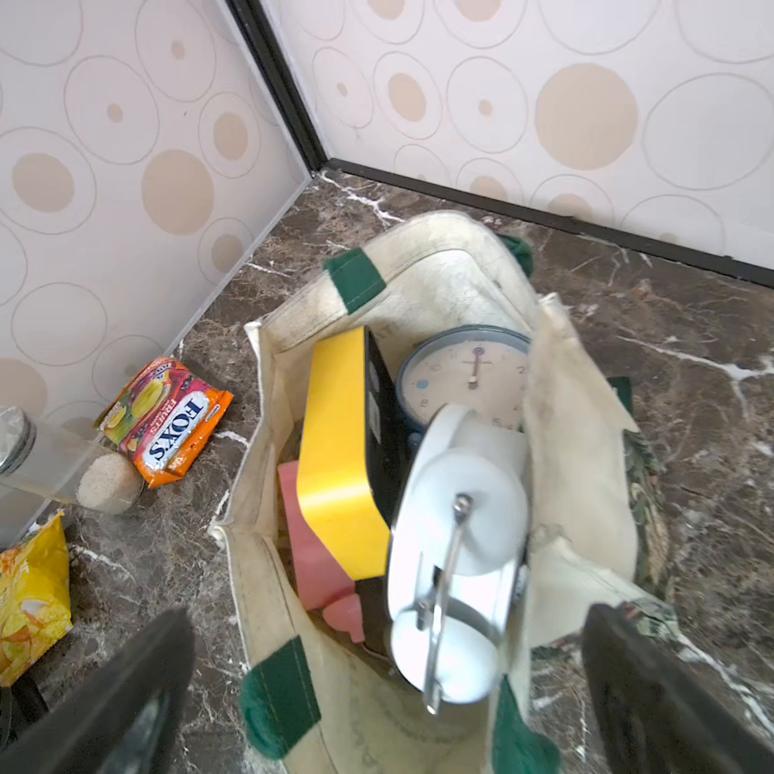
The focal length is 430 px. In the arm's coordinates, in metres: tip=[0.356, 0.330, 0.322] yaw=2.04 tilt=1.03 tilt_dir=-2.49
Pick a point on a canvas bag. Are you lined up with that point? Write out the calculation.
Canvas bag: at (437, 275)
Going straight down, the gripper lands at: (454, 644)
Error right in the picture ≈ -0.001 m
Error up in the picture ≈ 0.212 m
Picture right, in the arm's axes = (cos(yaw), sin(yaw)) = (cos(2.04), sin(2.04)) = (-0.452, 0.892)
Picture up, in the arm's axes = (-sin(yaw), cos(yaw)) = (-0.892, -0.452)
Move = error right * picture right + error up * picture up = -0.001 * (-0.452, 0.892) + 0.212 * (-0.892, -0.452) = (-0.189, -0.097) m
Target = tip + move = (0.356, 0.330) + (-0.189, -0.097) = (0.167, 0.233) m
Length of the move = sqrt((-0.189)^2 + (-0.097)^2) = 0.212 m
Lined up (within 0.02 m)? 0.212 >= 0.02, so no
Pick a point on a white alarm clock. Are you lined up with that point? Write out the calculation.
White alarm clock: at (460, 536)
Going straight down, the gripper lands at: (454, 644)
Error right in the picture ≈ 0.009 m
Error up in the picture ≈ 0.033 m
Picture right, in the arm's axes = (cos(yaw), sin(yaw)) = (cos(2.04), sin(2.04)) = (-0.452, 0.892)
Picture up, in the arm's axes = (-sin(yaw), cos(yaw)) = (-0.892, -0.452)
Move = error right * picture right + error up * picture up = 0.009 * (-0.452, 0.892) + 0.033 * (-0.892, -0.452) = (-0.034, -0.007) m
Target = tip + move = (0.356, 0.330) + (-0.034, -0.007) = (0.322, 0.323) m
Length of the move = sqrt((-0.034)^2 + (-0.007)^2) = 0.035 m
Lined up (within 0.02 m)? 0.035 >= 0.02, so no
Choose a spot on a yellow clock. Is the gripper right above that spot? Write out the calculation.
Yellow clock: at (337, 456)
Going straight down, the gripper lands at: (454, 644)
Error right in the picture ≈ -0.061 m
Error up in the picture ≈ 0.086 m
Picture right, in the arm's axes = (cos(yaw), sin(yaw)) = (cos(2.04), sin(2.04)) = (-0.452, 0.892)
Picture up, in the arm's axes = (-sin(yaw), cos(yaw)) = (-0.892, -0.452)
Move = error right * picture right + error up * picture up = -0.061 * (-0.452, 0.892) + 0.086 * (-0.892, -0.452) = (-0.049, -0.093) m
Target = tip + move = (0.356, 0.330) + (-0.049, -0.093) = (0.307, 0.237) m
Length of the move = sqrt((-0.049)^2 + (-0.093)^2) = 0.105 m
Lined up (within 0.02 m)? 0.105 >= 0.02, so no
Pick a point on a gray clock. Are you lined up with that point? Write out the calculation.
Gray clock: at (469, 382)
Going straight down, the gripper lands at: (454, 644)
Error right in the picture ≈ 0.012 m
Error up in the picture ≈ 0.145 m
Picture right, in the arm's axes = (cos(yaw), sin(yaw)) = (cos(2.04), sin(2.04)) = (-0.452, 0.892)
Picture up, in the arm's axes = (-sin(yaw), cos(yaw)) = (-0.892, -0.452)
Move = error right * picture right + error up * picture up = 0.012 * (-0.452, 0.892) + 0.145 * (-0.892, -0.452) = (-0.135, -0.055) m
Target = tip + move = (0.356, 0.330) + (-0.135, -0.055) = (0.221, 0.275) m
Length of the move = sqrt((-0.135)^2 + (-0.055)^2) = 0.146 m
Lined up (within 0.02 m)? 0.146 >= 0.02, so no
